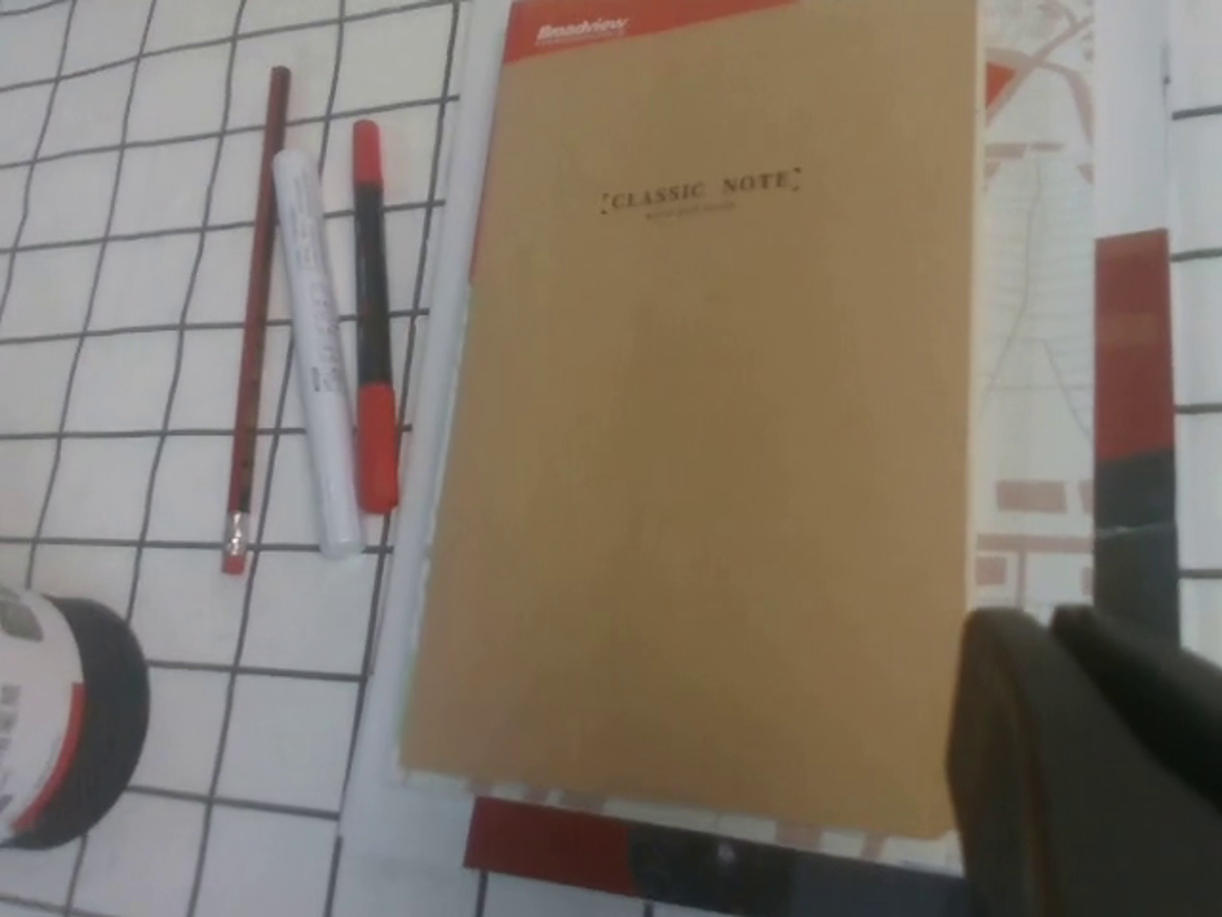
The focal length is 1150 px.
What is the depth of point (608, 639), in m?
0.29
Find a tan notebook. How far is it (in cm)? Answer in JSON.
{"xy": [697, 583], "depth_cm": 28.3}
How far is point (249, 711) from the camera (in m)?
0.36
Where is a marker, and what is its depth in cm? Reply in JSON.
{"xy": [298, 195], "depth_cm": 39.6}
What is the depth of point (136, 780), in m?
0.37
